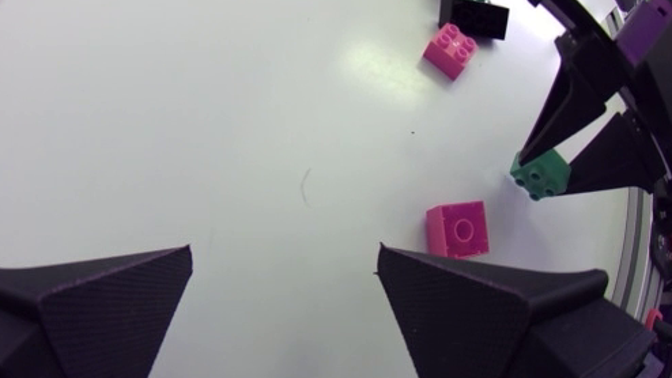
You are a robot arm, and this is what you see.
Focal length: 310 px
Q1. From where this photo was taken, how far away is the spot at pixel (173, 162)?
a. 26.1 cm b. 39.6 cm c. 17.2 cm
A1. c.

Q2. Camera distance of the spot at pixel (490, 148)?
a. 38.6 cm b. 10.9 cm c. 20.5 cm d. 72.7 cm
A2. c.

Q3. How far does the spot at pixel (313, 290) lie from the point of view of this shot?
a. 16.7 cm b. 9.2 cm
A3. a.

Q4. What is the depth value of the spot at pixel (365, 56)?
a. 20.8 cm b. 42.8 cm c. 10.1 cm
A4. a.

